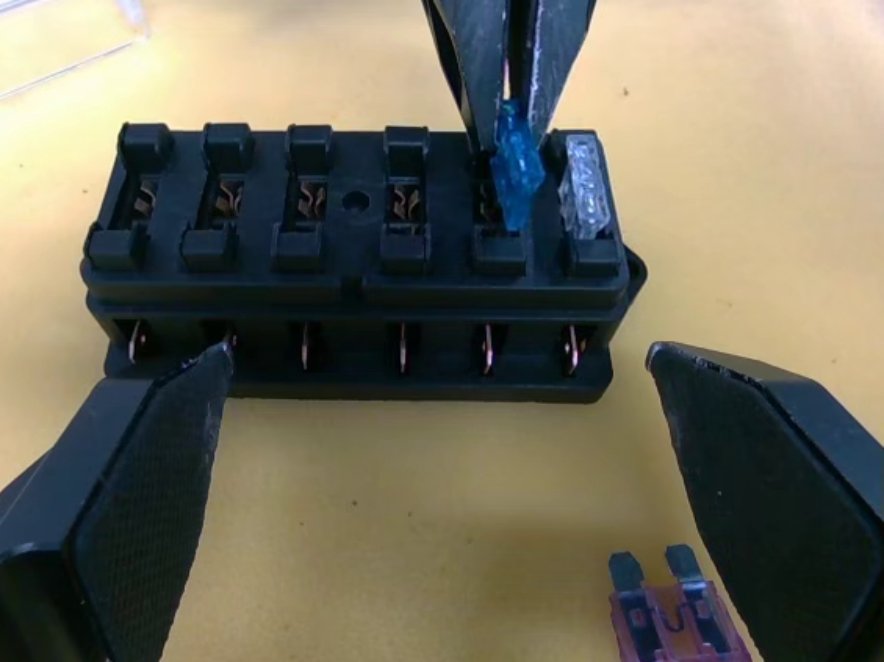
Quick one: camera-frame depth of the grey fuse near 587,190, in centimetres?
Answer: Roughly 10.0 cm
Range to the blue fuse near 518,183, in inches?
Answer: Roughly 3.7 in
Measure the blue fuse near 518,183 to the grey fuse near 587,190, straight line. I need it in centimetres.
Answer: Roughly 1.4 cm
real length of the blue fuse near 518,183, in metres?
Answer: Roughly 0.020 m
